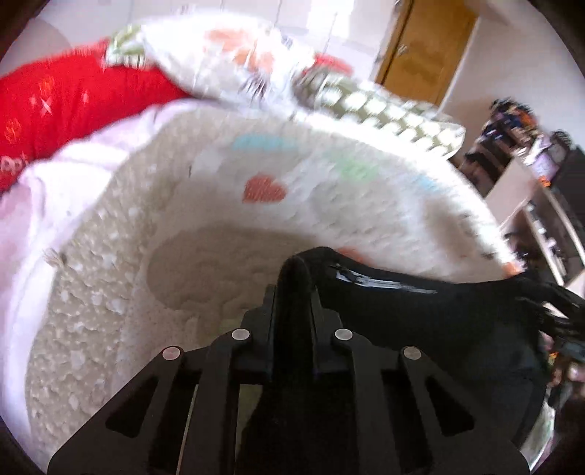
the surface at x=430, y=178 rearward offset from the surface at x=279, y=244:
0.158 meters
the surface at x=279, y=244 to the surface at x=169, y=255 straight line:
0.097 meters
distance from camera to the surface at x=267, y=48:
0.354 meters
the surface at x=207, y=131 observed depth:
0.288 meters
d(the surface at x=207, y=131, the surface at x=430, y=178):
0.397 meters
